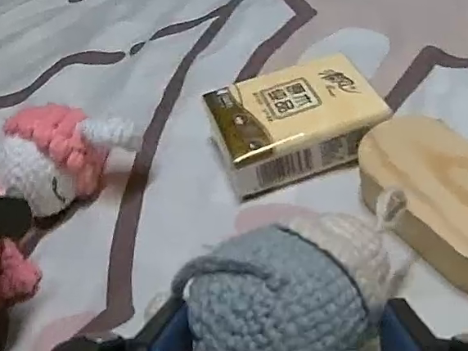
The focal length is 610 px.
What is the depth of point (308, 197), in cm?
26.3
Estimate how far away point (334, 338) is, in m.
0.124
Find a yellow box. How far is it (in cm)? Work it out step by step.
Location: (294, 123)
Edge pixels: (220, 147), (376, 93)
Size in the image = sqrt((376 - 220)**2 + (147 - 93)**2) = 165 px
Actual size ~ 7.4 cm
Depth = focal length * actual size / size in the image = 610 * 7.4 / 165 = 27.4 cm
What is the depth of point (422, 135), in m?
0.253
